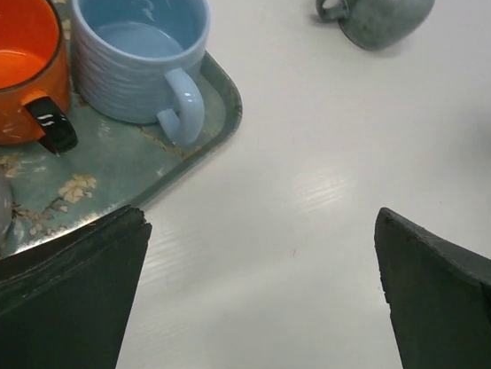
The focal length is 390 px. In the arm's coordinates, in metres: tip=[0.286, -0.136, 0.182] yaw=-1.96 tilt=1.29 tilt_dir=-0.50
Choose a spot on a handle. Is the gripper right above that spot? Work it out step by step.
Handle: pixel (183, 125)
Spot straight below the gripper: (189, 268)
Gap right in the picture ≈ -0.021 m
Gap up in the picture ≈ 0.090 m
Picture right, in the arm's axes = (cos(yaw), sin(yaw)) = (cos(-1.96), sin(-1.96)) = (-0.379, -0.925)
Picture up, in the arm's axes = (-sin(yaw), cos(yaw)) = (0.925, -0.379)
Move = gap right × picture right + gap up × picture up = -0.021 × (-0.379, -0.925) + 0.090 × (0.925, -0.379) = (0.091, -0.015) m
Goal = tip + move = (0.286, -0.136) + (0.091, -0.015) = (0.377, -0.151) m
Length of the move = √(0.091² + (-0.015)²) = 0.092 m
Lined up (within 0.02 m)? 0.092 ≥ 0.02, so no
